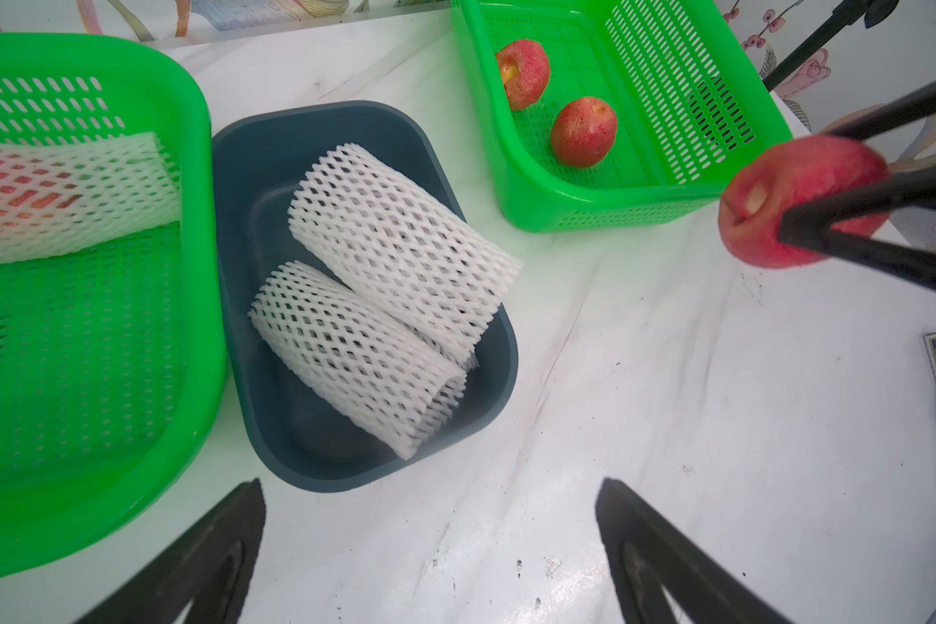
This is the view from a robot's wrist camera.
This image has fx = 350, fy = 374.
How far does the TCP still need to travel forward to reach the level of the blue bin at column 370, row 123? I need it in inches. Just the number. 9.6
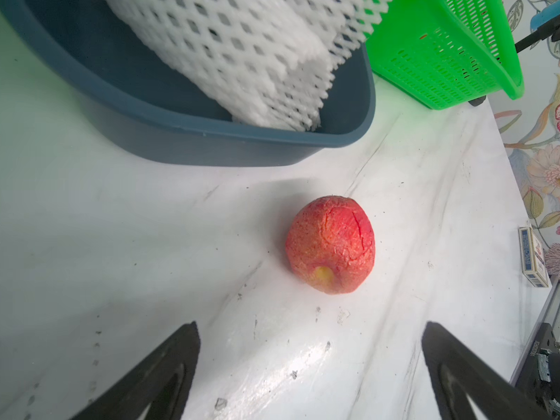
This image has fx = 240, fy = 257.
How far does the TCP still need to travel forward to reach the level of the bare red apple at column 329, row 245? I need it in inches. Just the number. 1.4
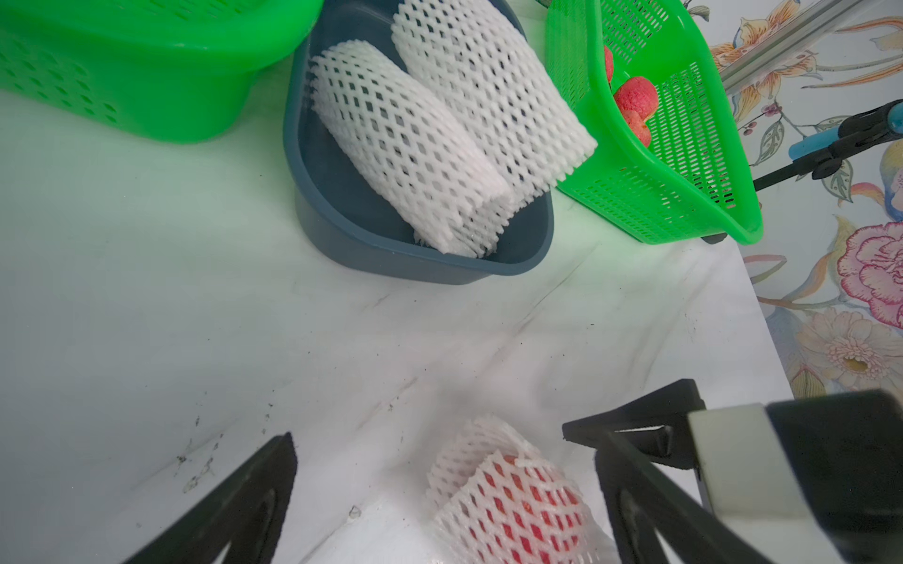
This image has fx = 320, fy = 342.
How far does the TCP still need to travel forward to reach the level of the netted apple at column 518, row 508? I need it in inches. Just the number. 0.7
